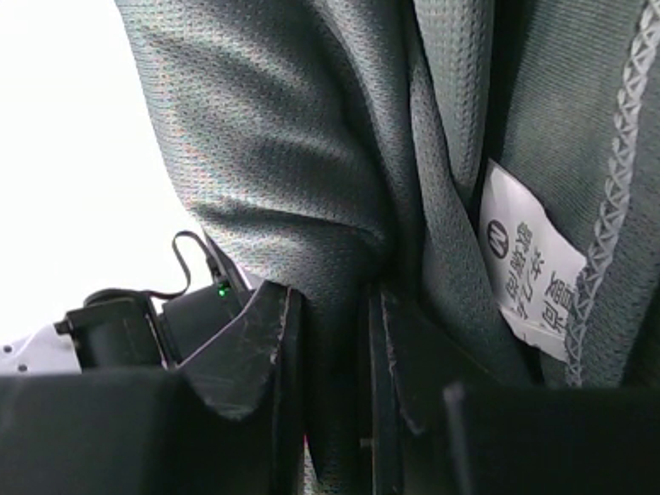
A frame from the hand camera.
Input: Pixel (206, 4) — depth, in cm? Tell me briefly.
Output: 10.1 cm, roughly.
Input: Work out how far the grey-green t-shirt at (269, 46) is from the camera's viewpoint. Use cm. Tell me briefly.
Output: 10.5 cm or so.
Input: Say which is nearer to the lens: pixel (482, 22) or pixel (284, 232). Tell me briefly.
Output: Pixel (482, 22).
Input: Is pixel (199, 186) more distant from the camera than 21 cm? Answer yes or no.
Output: no
Input: What is the true 3D distance from the grey-green t-shirt at (269, 46) to pixel (643, 94), in cm? Tell me briefly.
Output: approx 5.8 cm
Input: Guess how far pixel (643, 94) is from the lens. Use cm. Tell me briefly.
Output: Roughly 7.3 cm.
